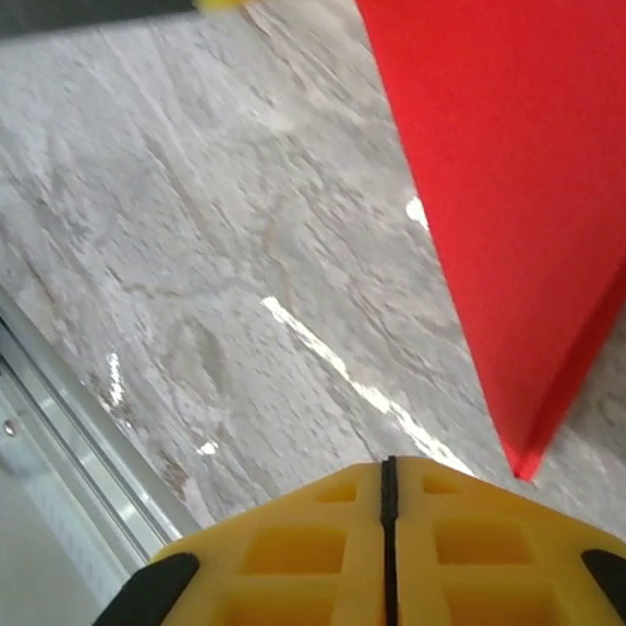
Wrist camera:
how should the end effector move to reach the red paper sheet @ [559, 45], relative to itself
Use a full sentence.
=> I can touch the red paper sheet with my fingertips by moving 25 mm to the right, 65 mm up and 23 mm forward.
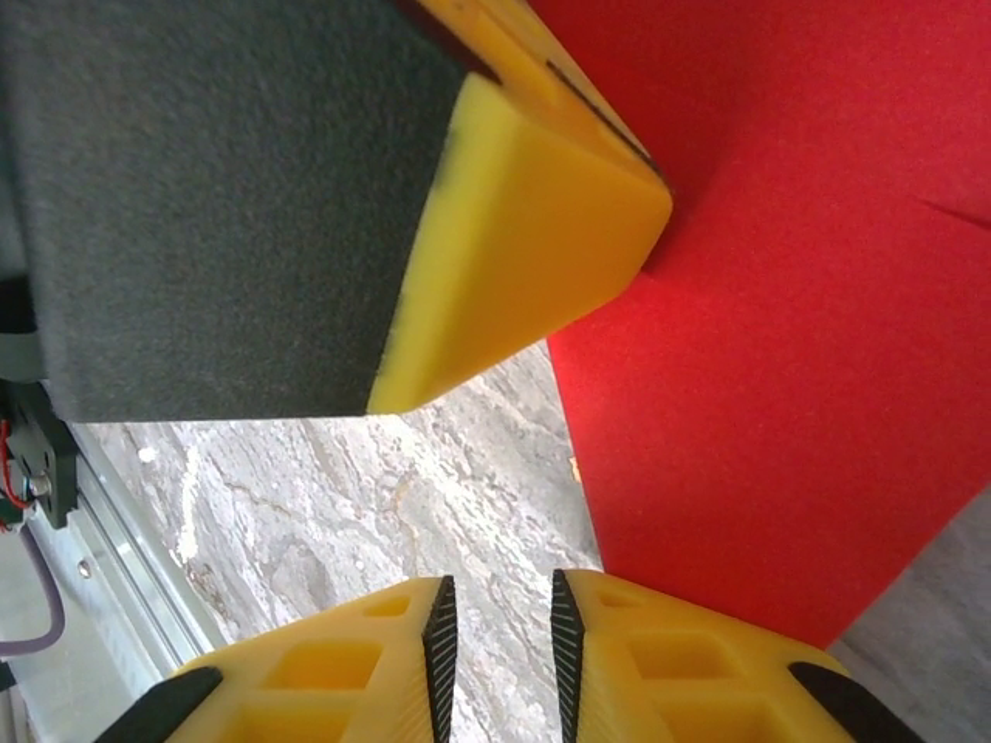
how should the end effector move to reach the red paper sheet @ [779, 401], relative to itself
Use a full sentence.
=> I can touch the red paper sheet with my fingertips by moving 35 mm to the right, 36 mm up and 2 mm back.
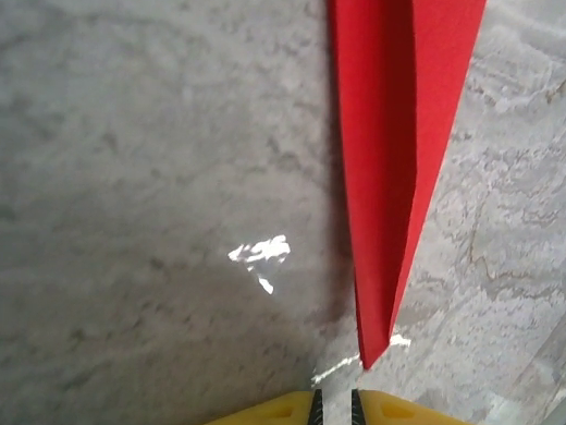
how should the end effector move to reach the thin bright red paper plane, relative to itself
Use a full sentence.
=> I can touch the thin bright red paper plane with my fingertips by moving 11 mm to the right, 73 mm up and 13 mm forward.
